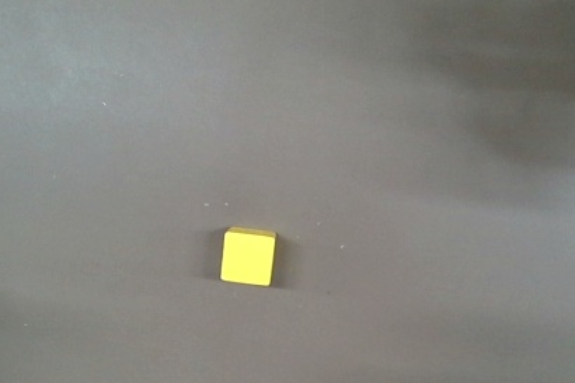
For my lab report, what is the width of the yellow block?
4.9 centimeters

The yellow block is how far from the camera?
53.9 centimeters

